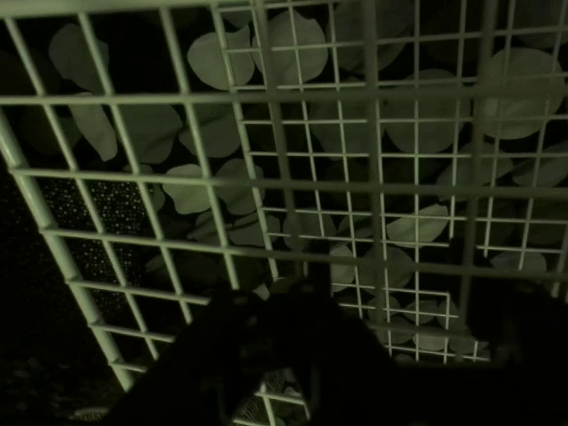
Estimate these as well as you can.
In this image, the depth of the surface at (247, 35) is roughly 500 mm.
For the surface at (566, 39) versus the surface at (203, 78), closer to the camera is the surface at (566, 39).
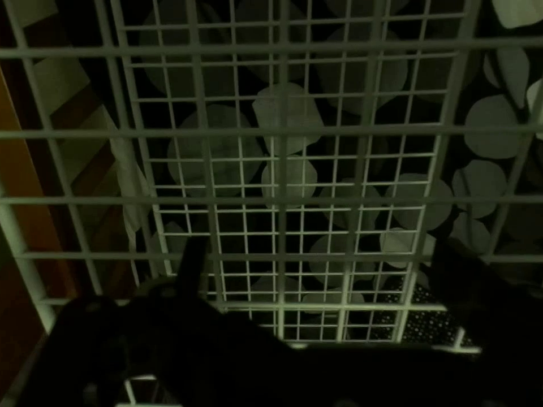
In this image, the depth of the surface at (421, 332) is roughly 636 mm.
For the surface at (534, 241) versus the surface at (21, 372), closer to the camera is the surface at (21, 372).
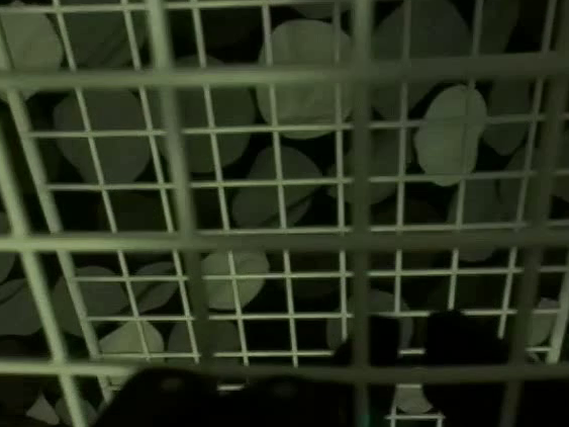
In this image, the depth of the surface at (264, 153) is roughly 652 mm.
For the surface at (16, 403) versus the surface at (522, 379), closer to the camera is the surface at (522, 379).
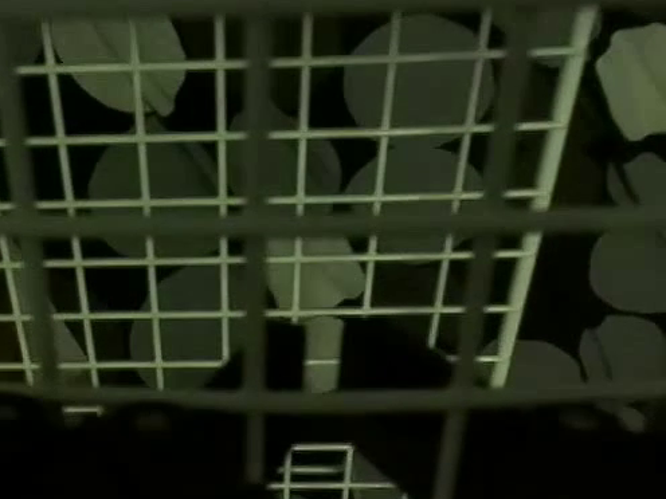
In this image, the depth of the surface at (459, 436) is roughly 154 mm.
